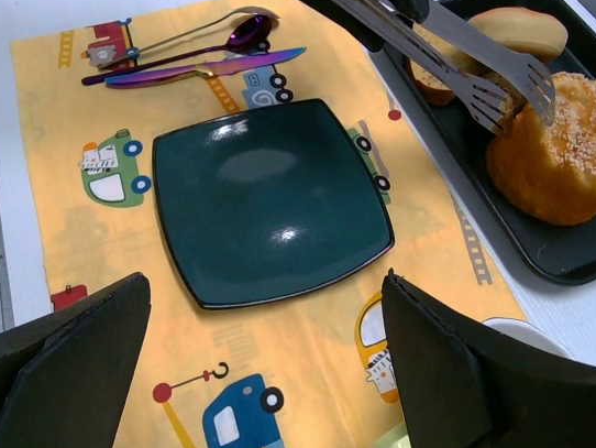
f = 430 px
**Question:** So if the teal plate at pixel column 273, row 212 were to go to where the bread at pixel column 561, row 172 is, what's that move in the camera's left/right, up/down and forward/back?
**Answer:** 23.5cm to the right, 3.2cm up, 2.2cm back

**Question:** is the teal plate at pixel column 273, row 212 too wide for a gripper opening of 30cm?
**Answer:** nope

